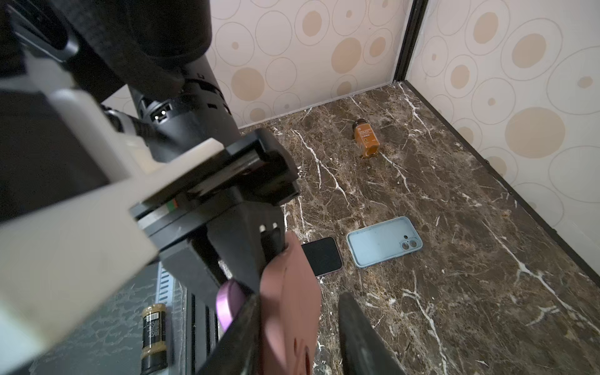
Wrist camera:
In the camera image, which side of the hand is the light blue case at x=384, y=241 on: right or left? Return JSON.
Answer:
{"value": "right"}
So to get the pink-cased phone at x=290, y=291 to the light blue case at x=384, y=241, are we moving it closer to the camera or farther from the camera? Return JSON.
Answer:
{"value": "farther"}
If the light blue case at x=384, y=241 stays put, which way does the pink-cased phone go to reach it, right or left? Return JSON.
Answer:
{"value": "right"}
